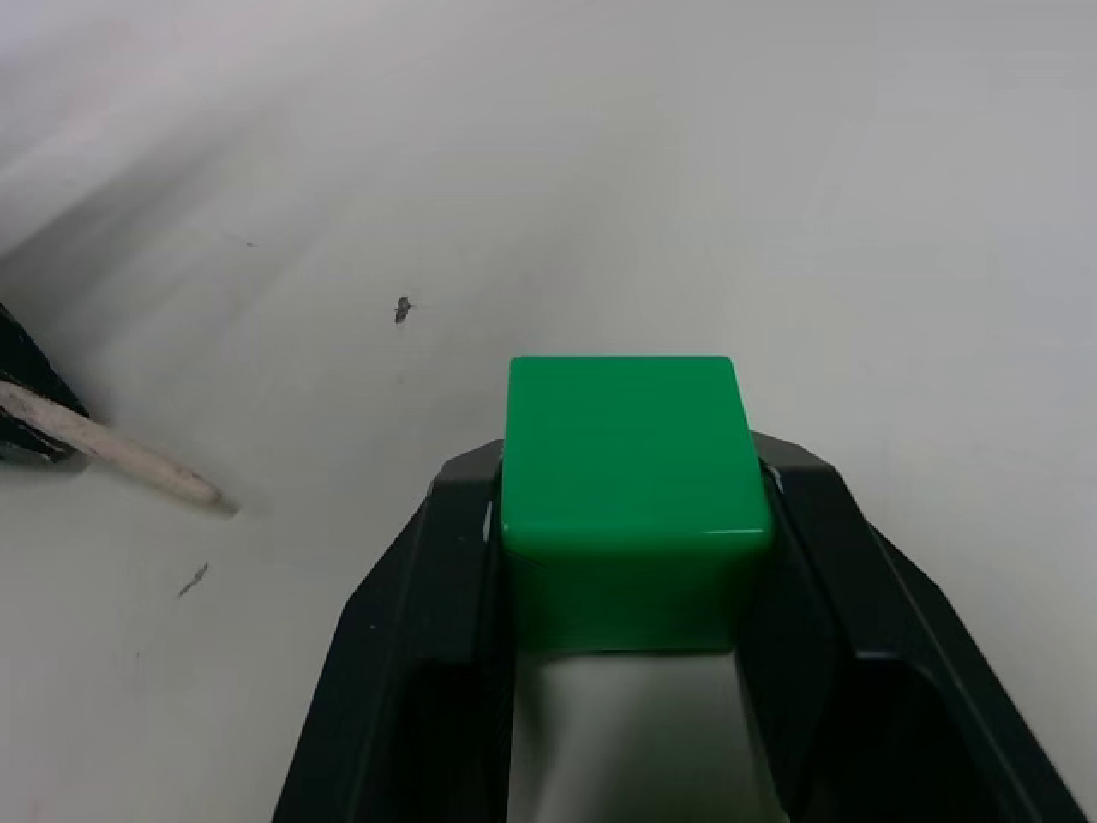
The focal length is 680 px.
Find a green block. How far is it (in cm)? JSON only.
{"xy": [638, 527], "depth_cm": 6.8}
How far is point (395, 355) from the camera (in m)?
0.126
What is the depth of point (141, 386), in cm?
12.0
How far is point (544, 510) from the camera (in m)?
0.070
